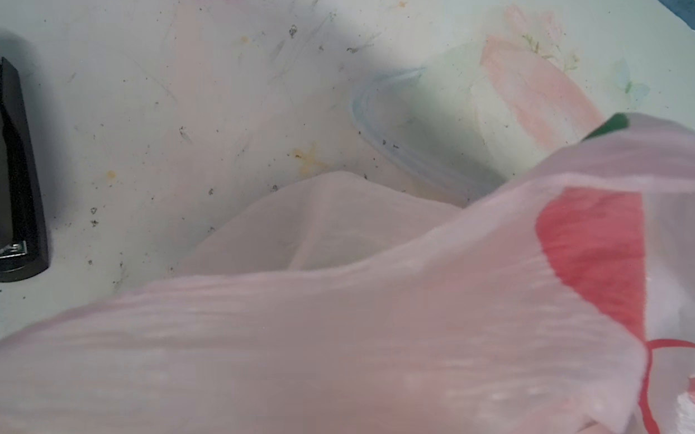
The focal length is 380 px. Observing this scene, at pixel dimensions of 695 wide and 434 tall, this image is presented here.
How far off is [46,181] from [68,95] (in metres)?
0.045

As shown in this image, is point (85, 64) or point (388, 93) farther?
point (388, 93)

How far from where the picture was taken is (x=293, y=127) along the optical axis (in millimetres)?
247

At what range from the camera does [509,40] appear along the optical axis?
13.09 inches

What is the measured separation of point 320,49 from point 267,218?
0.117 m

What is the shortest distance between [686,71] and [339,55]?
378 millimetres

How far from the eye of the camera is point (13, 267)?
0.560 ft

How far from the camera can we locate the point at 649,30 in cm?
40.5

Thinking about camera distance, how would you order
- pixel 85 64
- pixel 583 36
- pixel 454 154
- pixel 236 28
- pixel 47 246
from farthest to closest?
pixel 583 36, pixel 454 154, pixel 236 28, pixel 85 64, pixel 47 246

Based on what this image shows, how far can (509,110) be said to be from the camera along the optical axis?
31.3cm

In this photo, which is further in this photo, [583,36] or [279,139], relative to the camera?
[583,36]

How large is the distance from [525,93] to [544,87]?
0.022 metres

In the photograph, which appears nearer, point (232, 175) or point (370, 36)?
point (232, 175)

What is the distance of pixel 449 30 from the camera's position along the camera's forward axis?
0.312m

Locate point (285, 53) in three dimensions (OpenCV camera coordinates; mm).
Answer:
(-41, -96, 259)

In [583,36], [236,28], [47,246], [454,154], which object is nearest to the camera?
[47,246]

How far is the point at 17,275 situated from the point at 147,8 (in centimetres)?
15.6

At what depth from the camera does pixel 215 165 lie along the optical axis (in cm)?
22.5

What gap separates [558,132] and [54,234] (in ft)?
1.176

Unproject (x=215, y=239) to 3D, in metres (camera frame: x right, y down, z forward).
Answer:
(-0.074, 0.013, 0.211)

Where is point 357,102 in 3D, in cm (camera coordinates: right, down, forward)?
(0.6, -7.0, 26.8)

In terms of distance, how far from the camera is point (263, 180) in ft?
0.760

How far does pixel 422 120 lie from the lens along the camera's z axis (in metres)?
0.282
